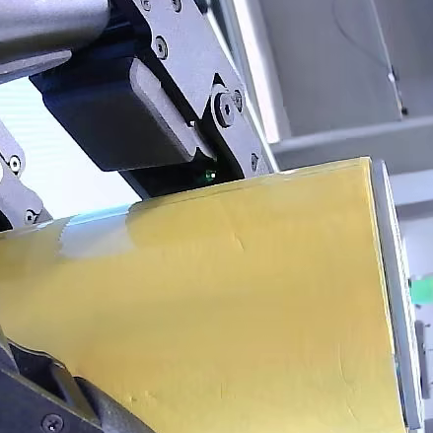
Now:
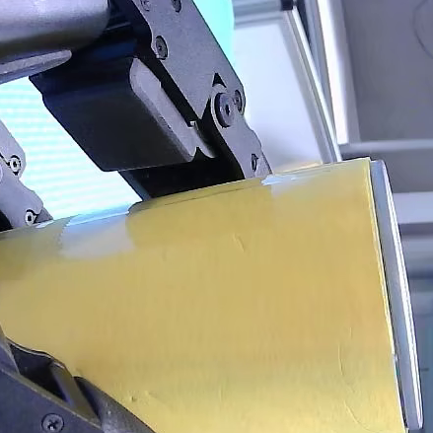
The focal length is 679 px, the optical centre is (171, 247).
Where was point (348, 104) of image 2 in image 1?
[275, 101]
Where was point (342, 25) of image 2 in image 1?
[262, 23]
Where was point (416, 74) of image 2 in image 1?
[341, 63]
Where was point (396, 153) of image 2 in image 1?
[330, 145]
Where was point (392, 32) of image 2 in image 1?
[312, 24]
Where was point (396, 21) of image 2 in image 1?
[316, 12]
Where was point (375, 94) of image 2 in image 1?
[301, 88]
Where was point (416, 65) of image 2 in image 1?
[341, 54]
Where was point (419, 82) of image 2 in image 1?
[345, 71]
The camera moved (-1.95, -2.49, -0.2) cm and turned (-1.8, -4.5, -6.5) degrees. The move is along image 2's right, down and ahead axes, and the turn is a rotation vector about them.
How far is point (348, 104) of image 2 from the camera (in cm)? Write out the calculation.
Match in image 1: (275, 101)
Lens distortion: too large to triangulate
Estimated depth ≈ 244.2 cm
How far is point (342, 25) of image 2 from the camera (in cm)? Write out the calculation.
Match in image 1: (262, 23)
Lens distortion: too large to triangulate
Estimated depth ≈ 237.9 cm
